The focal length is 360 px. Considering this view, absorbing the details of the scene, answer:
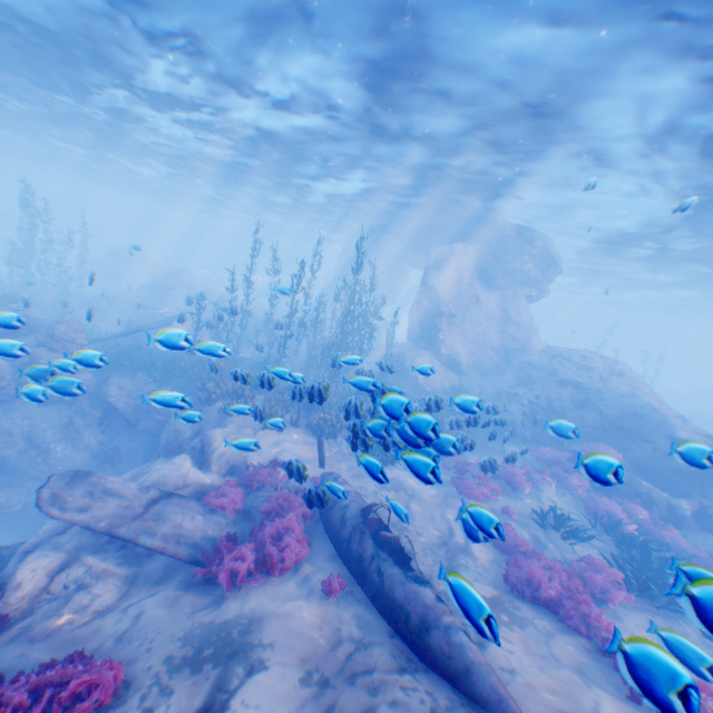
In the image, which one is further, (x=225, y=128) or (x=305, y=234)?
(x=305, y=234)

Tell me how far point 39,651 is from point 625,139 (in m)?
19.0

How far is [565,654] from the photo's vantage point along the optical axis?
20.0ft

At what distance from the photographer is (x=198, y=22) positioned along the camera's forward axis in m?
10.9

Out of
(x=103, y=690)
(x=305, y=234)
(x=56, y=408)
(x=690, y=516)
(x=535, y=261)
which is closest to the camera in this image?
(x=103, y=690)

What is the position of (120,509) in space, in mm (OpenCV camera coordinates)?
(-4720, 3068, 7141)

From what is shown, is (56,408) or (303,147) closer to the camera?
(56,408)

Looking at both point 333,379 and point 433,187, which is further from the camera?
point 433,187

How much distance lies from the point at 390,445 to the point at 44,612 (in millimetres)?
6545

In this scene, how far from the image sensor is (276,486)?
948 centimetres

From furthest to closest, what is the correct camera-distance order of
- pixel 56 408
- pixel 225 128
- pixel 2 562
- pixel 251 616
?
pixel 225 128, pixel 56 408, pixel 2 562, pixel 251 616

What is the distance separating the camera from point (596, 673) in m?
5.81

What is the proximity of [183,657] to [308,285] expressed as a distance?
680 inches

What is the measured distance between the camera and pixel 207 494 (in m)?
9.05

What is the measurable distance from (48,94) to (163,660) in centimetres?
2765

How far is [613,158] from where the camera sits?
43.3 ft

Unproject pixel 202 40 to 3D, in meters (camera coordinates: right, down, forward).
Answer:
(-5.06, -10.36, 11.70)

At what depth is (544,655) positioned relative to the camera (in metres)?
5.92

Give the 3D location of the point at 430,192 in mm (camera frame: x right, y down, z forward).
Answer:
(4465, -9903, 21484)

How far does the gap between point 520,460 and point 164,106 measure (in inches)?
931

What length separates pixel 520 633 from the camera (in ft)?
21.1

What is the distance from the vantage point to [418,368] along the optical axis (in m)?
7.89

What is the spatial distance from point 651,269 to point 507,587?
99.5ft
